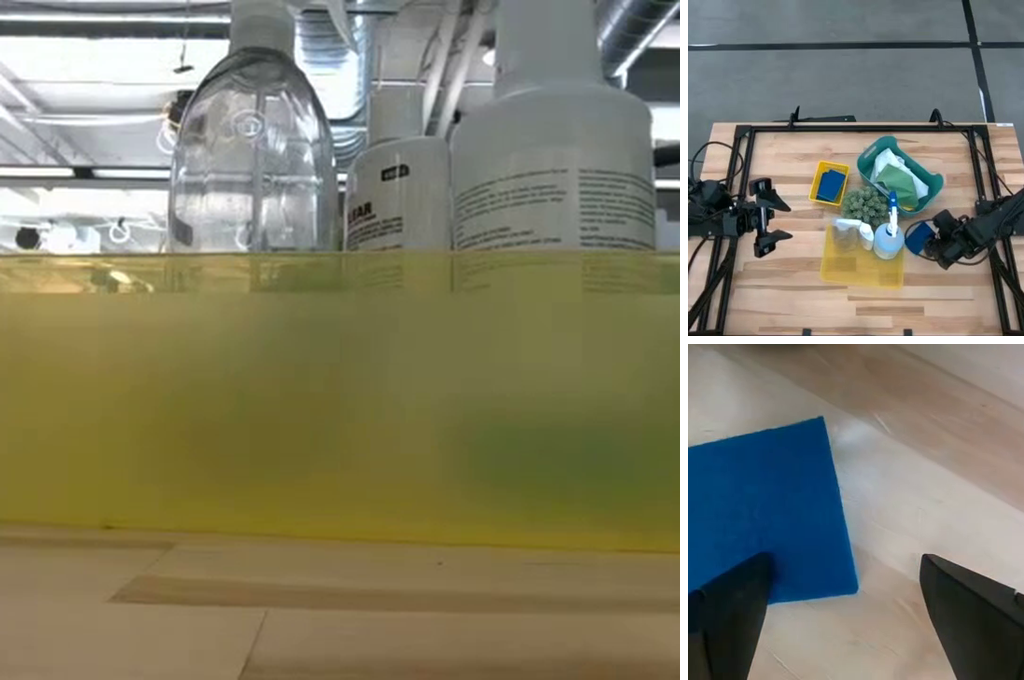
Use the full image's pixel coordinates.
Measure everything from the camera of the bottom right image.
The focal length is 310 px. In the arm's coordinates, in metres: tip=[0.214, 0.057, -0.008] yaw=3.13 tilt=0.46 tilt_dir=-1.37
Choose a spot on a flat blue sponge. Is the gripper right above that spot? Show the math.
Flat blue sponge: pixel (706, 517)
Spot straight below the gripper: (847, 566)
Gap right in the image ≈ -0.053 m
Gap up in the image ≈ 0.017 m
Image right, in the arm's axes = (cos(yaw), sin(yaw)) = (cos(3.13), sin(3.13)) = (-1.000, 0.012)
Image up, in the arm's axes = (-sin(yaw), cos(yaw)) = (-0.012, -1.000)
Move = gap right × image right + gap up × image up = -0.053 × (-1.000, 0.012) + 0.017 × (-0.012, -1.000) = (0.053, -0.018) m
Target = tip + move = (0.214, 0.057) + (0.053, -0.018) = (0.267, 0.039) m
Distance to move = √(0.053² + (-0.018)²) = 0.056 m
Lined up (within 0.02 m)? 0.056 ≥ 0.02, so no
